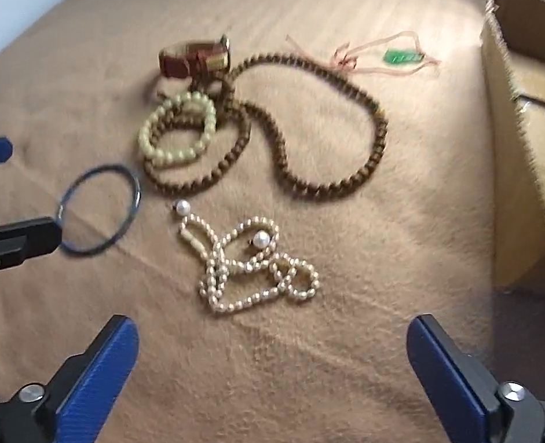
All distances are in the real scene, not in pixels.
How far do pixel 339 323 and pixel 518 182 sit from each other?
0.11m

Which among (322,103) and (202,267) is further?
(322,103)

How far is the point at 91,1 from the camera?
0.42 meters

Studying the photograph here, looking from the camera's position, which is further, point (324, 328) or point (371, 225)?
point (371, 225)

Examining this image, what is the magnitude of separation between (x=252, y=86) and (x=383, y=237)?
0.15 meters

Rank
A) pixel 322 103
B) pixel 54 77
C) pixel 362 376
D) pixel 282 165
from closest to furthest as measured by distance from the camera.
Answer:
pixel 362 376 → pixel 282 165 → pixel 322 103 → pixel 54 77

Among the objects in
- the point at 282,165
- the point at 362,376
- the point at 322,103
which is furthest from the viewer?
the point at 322,103

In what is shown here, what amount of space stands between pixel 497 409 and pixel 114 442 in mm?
172

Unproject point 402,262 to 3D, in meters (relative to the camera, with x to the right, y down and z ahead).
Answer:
(0.067, 0.021, 0.176)

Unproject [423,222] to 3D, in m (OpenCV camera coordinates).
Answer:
(0.084, 0.000, 0.185)

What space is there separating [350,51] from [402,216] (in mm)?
160

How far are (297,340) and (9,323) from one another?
0.19m

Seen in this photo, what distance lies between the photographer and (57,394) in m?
0.07

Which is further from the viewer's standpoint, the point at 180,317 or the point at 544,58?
the point at 544,58

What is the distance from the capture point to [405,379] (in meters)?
0.15

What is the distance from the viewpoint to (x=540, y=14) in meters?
0.21

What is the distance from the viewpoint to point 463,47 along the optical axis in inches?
10.39

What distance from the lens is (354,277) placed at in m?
0.17

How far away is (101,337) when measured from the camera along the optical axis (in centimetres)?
9.5

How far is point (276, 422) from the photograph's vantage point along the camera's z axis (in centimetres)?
14.6

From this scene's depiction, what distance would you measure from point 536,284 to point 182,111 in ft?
0.82

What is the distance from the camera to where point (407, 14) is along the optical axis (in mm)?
298

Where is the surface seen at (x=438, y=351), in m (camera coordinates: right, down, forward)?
(0.046, 0.037, 0.088)
